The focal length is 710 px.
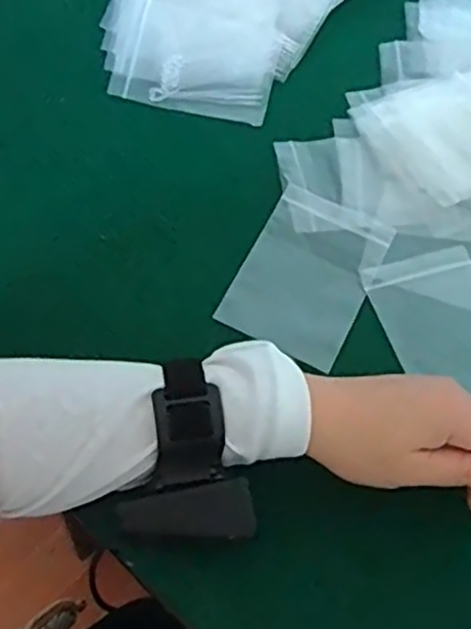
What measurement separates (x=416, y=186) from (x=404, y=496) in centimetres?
22.2

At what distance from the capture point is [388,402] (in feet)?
1.24

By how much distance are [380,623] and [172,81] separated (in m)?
0.40

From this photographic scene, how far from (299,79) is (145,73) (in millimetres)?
121

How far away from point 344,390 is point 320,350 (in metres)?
0.08

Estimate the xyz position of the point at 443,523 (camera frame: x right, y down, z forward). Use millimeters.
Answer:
(117, 118, 406)

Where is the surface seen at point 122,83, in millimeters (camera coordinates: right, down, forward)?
(-87, -176, 543)

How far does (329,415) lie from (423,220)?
199 millimetres

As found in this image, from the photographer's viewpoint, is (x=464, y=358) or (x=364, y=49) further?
(x=364, y=49)

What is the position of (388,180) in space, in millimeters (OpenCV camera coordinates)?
(108, -95, 520)

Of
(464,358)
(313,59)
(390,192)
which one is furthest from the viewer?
(313,59)

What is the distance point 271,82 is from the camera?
1.844 ft

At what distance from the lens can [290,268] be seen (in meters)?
0.48

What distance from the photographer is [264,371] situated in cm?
37.1

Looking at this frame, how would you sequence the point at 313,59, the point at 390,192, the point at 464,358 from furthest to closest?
the point at 313,59 > the point at 390,192 > the point at 464,358

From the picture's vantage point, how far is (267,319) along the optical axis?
46.1cm

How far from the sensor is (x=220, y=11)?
55.4 centimetres

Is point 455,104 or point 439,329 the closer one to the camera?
point 439,329

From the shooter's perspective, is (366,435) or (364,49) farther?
(364,49)

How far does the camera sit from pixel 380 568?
0.41 m

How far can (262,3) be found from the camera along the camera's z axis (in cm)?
56.6

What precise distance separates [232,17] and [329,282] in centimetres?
22.9

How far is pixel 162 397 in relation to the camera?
14.20 inches
